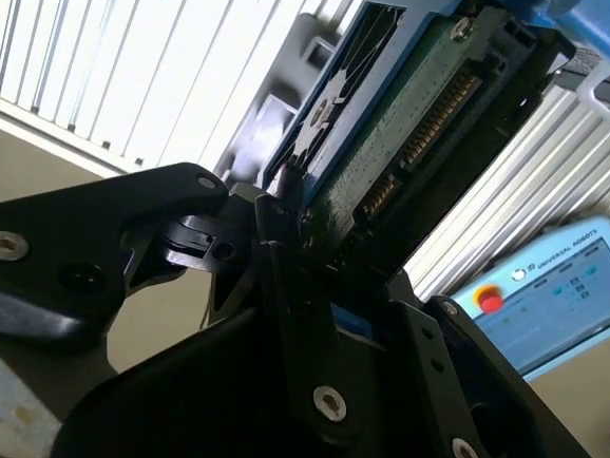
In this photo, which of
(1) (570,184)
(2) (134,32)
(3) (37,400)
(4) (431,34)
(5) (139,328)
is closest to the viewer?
(3) (37,400)

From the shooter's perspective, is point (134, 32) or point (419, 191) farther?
point (134, 32)

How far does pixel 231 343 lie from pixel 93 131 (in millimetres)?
477

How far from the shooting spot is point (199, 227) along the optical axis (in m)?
0.107

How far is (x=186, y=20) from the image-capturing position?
41.4cm

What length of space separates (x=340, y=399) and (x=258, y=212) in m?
0.062

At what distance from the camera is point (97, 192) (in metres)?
0.088

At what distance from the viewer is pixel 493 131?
95mm

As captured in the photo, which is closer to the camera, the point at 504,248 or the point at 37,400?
the point at 37,400

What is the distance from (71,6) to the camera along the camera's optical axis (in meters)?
0.407

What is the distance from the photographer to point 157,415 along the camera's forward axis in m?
0.061

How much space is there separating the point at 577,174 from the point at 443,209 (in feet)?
1.636

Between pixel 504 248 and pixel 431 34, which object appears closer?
pixel 431 34

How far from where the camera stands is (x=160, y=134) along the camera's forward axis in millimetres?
477

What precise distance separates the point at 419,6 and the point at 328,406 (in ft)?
0.353

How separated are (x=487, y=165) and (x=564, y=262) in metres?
0.523

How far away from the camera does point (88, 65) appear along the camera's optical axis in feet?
1.433

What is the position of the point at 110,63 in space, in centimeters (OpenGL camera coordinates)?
(-20.7, 17.5, -43.5)

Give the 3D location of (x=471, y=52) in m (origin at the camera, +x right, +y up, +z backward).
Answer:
(0.036, 0.039, -0.091)

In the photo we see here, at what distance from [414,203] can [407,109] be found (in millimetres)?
24

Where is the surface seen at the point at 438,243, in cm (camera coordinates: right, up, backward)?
(17.5, -1.9, -55.1)

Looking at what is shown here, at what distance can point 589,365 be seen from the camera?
1918 mm

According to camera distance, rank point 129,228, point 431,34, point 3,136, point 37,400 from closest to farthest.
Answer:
point 37,400 < point 129,228 < point 431,34 < point 3,136
